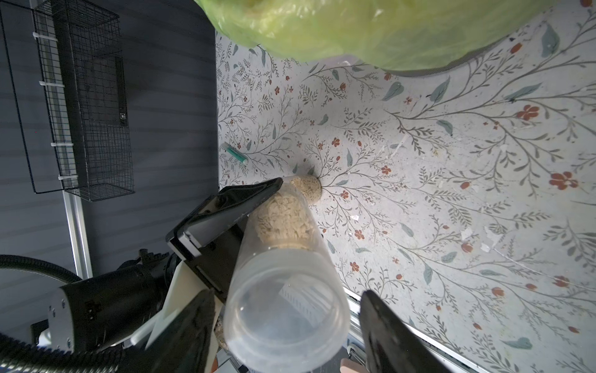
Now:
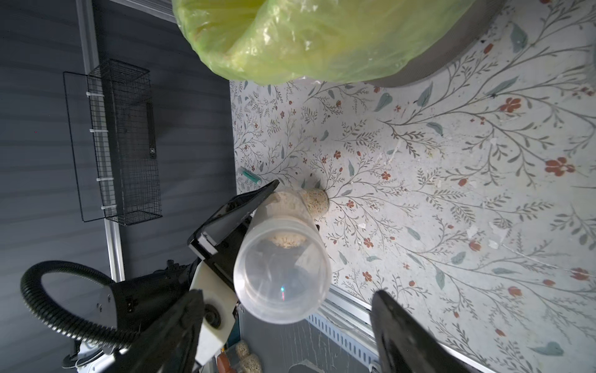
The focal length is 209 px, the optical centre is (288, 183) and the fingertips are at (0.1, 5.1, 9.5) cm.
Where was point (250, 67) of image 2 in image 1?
[285, 33]
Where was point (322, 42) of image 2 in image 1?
[392, 14]
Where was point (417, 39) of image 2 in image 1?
[493, 28]
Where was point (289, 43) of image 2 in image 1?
[353, 7]
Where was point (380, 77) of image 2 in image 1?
[428, 67]
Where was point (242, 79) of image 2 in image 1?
[252, 45]
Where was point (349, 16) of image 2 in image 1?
out of view
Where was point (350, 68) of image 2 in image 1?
[405, 52]
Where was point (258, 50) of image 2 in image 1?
[309, 11]
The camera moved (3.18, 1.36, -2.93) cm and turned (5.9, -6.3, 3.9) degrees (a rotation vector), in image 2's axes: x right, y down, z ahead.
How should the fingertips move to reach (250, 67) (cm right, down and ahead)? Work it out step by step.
Match in image 1: (285, 33)
Lens distortion: small
Without the rotation = (285, 33) rotated by (-5.9, 6.3, -3.9) degrees = (299, 63)
Shift in x = 299 - 250 = 49 px
Pixels from centre = 299 - 288 = 11 px
Depth = (focal length × move right - pixels from centre × move ahead) / shift = (209 × 3.18 - 11 × (-2.93)) / 49 = (664.62 - (-32.23)) / 49 = 696.85 / 49 = 14.2 cm
Right of the camera ≈ -2.6 cm
Down from the camera ≈ -7.3 cm
Offset = (right, down, depth) - fingertips = (-2.6, -7.3, 14.2) - (0.1, 5.1, 9.5) = (-2.7, -12.4, 4.7) cm
If I closed now, would that point be between the fingertips? no
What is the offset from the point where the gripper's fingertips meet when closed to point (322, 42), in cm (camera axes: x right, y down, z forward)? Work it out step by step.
Match in image 1: (392, 14)
Lens distortion: small
Without the rotation = (392, 14) rotated by (-5.9, 6.3, -3.9) degrees = (402, 32)
Shift in x = 402 - 322 = 80 px
Pixels from centre = 402 - 288 = 114 px
Depth = (focal length × move right - pixels from centre × move ahead) / shift = (209 × 3.18 - 114 × (-2.93)) / 80 = (664.62 - (-334.02)) / 80 = 998.64 / 80 = 12.5 cm
Right of the camera ≈ 2.0 cm
Down from the camera ≈ -7.8 cm
Offset = (right, down, depth) - fingertips = (2.0, -7.8, 12.5) - (0.1, 5.1, 9.5) = (1.9, -12.9, 3.0) cm
If I closed now, would that point be between the fingertips? no
